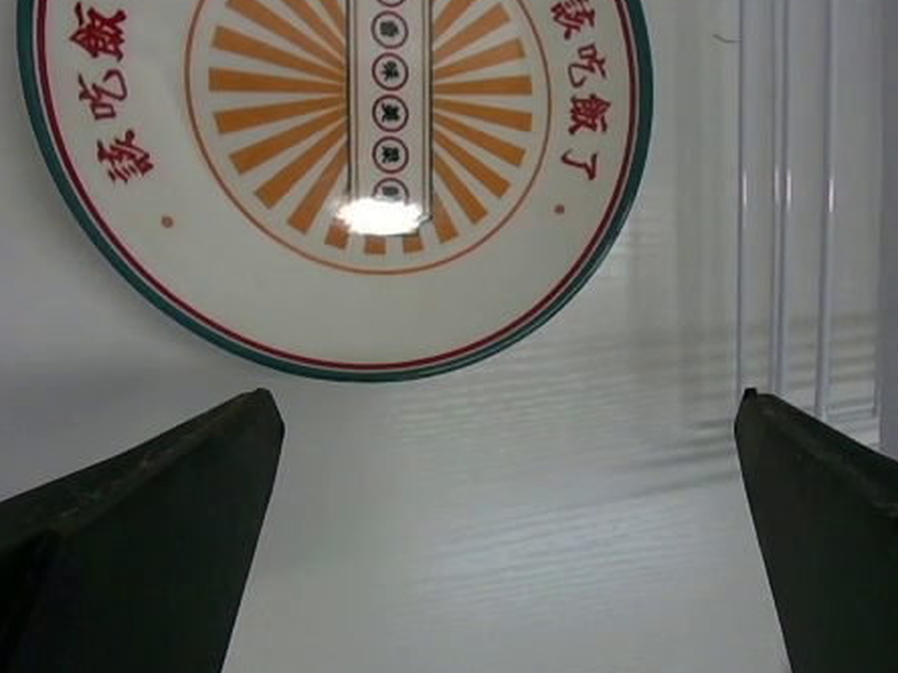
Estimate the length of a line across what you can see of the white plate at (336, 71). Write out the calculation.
Actual span ≈ 19.8 cm
Edge pixels: (29, 102), (650, 102)
Apparent span = 650 − 29 = 621 px
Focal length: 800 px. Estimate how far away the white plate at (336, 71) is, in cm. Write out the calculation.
Distance from the camera = focal length × actual span ÷ apparent span = 800 × 19.8 ÷ 621 = 25.5 cm
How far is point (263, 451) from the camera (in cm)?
14.0
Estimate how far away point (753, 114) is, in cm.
33.8
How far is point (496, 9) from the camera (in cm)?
28.2
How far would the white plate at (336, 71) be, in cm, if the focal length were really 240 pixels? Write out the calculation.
Distance from the camera = focal length × actual span ÷ apparent span = 240 × 19.8 ÷ 621 = 7.7 cm
